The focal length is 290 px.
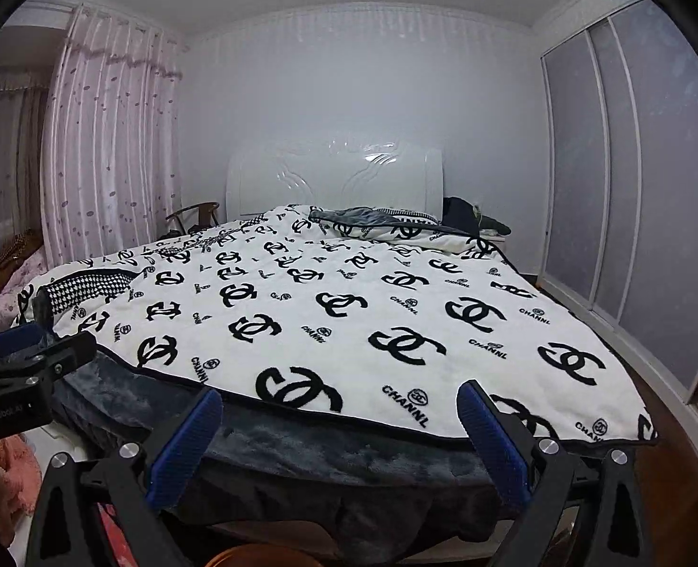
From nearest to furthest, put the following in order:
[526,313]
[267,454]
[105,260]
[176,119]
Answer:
1. [267,454]
2. [526,313]
3. [105,260]
4. [176,119]

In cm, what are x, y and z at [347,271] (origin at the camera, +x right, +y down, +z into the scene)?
(-0.5, -3.2, 77.5)

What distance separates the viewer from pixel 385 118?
2100mm

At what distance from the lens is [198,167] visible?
2.32 meters

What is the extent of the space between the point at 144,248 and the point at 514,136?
2.86 m

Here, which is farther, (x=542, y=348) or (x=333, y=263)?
(x=333, y=263)

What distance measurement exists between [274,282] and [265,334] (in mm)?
267

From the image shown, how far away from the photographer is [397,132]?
212.2cm

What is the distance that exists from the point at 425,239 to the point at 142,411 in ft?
3.19

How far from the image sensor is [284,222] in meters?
1.31

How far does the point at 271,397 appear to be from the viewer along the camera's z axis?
12.90 inches

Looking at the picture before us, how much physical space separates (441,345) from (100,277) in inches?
34.18

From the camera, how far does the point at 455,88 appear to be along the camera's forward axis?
195.1cm

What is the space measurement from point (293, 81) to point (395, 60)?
0.88m

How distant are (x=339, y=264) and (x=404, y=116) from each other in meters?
1.87

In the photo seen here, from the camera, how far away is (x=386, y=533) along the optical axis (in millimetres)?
261

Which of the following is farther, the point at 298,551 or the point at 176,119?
the point at 176,119

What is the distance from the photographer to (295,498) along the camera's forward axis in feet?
0.91

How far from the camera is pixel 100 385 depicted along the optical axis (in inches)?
12.83

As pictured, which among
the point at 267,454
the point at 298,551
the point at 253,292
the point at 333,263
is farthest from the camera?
the point at 333,263

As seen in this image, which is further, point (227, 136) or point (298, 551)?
point (227, 136)

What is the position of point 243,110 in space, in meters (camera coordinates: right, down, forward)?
(-0.908, -1.549, 2.136)

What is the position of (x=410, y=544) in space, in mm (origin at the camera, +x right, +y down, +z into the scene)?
(88, 347, 267)
